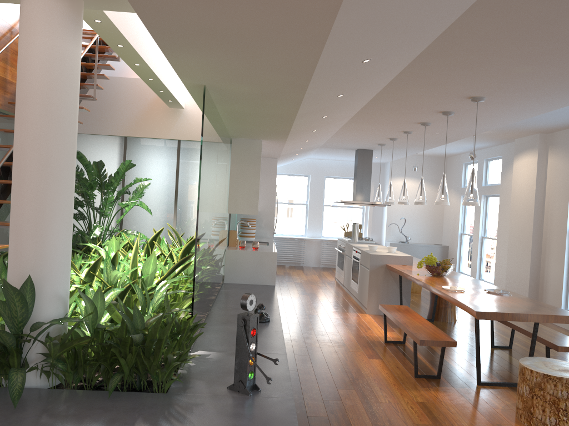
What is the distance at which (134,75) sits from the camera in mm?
6931

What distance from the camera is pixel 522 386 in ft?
11.5

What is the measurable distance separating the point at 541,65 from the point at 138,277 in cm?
331

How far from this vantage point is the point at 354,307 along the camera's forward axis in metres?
7.17

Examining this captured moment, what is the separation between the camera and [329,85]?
3.54 metres

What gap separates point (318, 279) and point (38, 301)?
731 centimetres

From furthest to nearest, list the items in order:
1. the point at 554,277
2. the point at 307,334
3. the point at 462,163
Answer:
the point at 462,163 > the point at 554,277 > the point at 307,334

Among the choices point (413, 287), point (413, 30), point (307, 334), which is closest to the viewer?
point (413, 30)

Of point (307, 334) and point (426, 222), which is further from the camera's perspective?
point (426, 222)

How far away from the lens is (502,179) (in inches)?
336

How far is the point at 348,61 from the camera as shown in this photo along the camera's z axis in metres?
2.98

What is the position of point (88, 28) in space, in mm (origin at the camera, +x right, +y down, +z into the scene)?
(-3237, -3054, 8144)

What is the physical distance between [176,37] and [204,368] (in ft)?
6.58

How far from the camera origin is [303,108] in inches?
166

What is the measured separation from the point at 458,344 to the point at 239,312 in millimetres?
2523

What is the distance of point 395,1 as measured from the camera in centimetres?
212

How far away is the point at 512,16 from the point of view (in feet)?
8.62

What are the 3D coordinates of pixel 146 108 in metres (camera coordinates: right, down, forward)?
(-1.93, -1.46, 6.92)

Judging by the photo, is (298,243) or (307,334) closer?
(307,334)

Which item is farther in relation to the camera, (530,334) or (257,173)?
(257,173)

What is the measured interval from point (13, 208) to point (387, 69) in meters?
2.60

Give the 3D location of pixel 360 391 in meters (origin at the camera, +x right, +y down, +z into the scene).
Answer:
(0.61, 1.42, 3.92)

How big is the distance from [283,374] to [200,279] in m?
1.09
